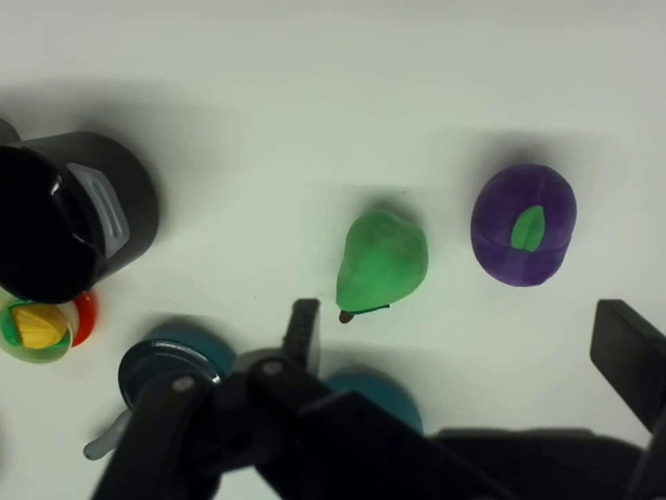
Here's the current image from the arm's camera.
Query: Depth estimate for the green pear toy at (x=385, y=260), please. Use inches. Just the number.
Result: 13.2
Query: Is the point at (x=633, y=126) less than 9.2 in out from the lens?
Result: No.
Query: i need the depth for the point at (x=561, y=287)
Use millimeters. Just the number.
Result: 377
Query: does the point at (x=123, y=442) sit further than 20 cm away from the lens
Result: No.
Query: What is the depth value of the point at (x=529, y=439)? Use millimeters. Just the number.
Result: 93
